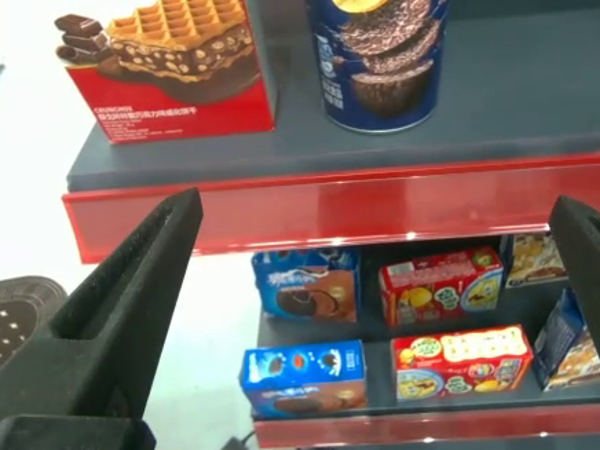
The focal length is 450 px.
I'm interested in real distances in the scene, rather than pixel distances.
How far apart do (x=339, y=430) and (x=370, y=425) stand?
3.7cm

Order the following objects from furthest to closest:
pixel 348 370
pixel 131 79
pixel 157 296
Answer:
pixel 348 370 → pixel 131 79 → pixel 157 296

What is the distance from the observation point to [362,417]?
50.1cm

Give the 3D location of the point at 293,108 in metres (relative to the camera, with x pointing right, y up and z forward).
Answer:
(-0.003, 0.066, 0.255)

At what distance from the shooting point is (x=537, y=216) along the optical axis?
222 mm

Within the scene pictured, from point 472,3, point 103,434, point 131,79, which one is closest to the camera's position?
point 103,434

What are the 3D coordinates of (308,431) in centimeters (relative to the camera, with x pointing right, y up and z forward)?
(1.1, -23.9, 51.6)

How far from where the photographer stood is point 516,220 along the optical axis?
223mm

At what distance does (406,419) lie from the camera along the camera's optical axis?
49.7cm

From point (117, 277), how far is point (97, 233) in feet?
0.53

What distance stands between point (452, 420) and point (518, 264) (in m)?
0.21

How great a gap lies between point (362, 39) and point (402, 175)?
6.6cm

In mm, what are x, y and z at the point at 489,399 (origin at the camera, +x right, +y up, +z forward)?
(213, -197, 485)

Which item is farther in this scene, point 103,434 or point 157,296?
point 157,296

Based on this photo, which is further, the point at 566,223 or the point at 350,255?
the point at 350,255

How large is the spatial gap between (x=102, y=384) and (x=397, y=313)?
1.641 ft

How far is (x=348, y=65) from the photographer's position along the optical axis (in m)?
0.21

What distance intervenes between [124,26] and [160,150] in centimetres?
6.2

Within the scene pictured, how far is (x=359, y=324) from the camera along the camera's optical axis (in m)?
0.58

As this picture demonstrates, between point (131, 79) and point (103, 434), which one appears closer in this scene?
point (103, 434)

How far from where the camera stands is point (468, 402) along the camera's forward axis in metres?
0.49

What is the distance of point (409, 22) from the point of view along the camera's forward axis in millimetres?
195

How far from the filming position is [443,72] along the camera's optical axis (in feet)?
0.86
